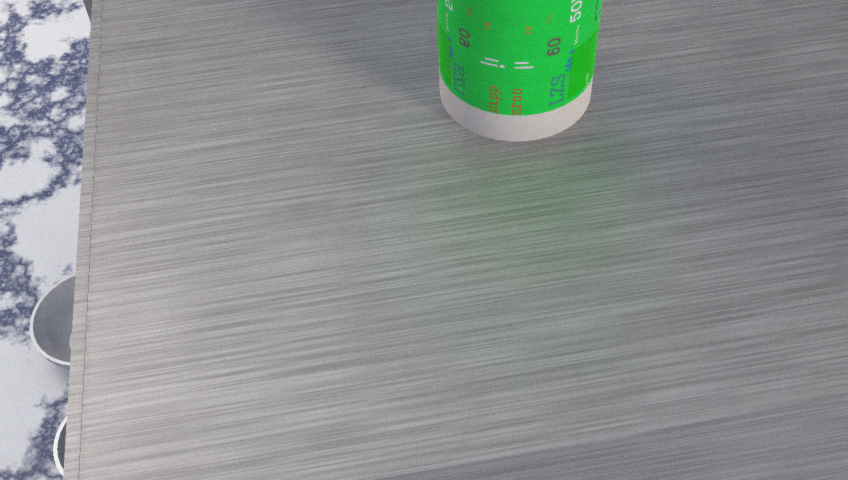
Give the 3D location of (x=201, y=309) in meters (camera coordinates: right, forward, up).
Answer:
(-0.083, 0.387, -0.026)

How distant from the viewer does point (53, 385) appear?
958 millimetres

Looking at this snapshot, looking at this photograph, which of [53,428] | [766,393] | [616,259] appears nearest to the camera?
[766,393]

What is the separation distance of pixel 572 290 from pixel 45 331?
718 mm

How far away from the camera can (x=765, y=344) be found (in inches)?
14.49

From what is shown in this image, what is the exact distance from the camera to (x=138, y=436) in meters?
0.353

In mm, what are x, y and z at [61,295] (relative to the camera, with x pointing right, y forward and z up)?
(-347, 991, -53)

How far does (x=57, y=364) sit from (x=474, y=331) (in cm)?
66.0

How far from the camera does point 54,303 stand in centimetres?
98.7

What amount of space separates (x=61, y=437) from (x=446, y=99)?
50.8 centimetres

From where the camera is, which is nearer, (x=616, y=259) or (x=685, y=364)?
(x=685, y=364)

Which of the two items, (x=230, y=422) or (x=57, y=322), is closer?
(x=230, y=422)

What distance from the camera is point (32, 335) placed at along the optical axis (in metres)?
0.947

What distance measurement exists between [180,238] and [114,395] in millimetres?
73

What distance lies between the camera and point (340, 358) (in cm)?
37.1

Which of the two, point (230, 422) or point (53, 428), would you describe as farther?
point (53, 428)

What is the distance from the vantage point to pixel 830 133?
435 mm

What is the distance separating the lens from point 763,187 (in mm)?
417

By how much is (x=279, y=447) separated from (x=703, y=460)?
15.1 cm

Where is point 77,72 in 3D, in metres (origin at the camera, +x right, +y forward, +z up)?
(-0.417, 1.246, 0.202)

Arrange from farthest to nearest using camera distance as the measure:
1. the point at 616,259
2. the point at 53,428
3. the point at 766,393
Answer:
the point at 53,428 > the point at 616,259 > the point at 766,393

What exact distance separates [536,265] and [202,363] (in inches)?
5.10

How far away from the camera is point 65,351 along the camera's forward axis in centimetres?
97.3
